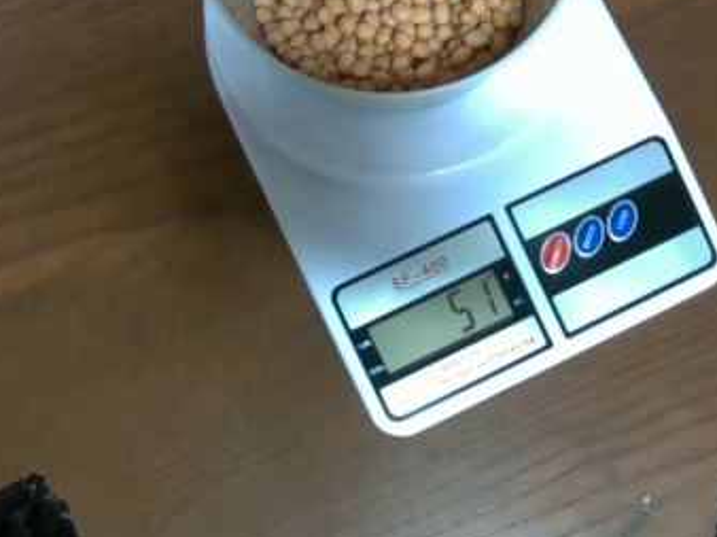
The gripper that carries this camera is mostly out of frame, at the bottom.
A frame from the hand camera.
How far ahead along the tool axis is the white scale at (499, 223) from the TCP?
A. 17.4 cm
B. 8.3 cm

A

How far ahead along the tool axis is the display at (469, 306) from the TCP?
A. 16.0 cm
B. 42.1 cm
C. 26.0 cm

A

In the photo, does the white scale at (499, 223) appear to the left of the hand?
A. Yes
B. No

B

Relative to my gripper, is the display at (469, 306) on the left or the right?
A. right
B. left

A

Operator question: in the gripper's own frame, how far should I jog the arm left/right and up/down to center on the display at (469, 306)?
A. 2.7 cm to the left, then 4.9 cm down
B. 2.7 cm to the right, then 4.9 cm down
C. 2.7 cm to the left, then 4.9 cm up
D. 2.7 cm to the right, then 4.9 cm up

B

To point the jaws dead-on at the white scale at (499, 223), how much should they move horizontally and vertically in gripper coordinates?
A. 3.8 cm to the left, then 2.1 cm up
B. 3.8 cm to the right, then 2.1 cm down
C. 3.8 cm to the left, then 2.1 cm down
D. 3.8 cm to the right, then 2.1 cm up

B

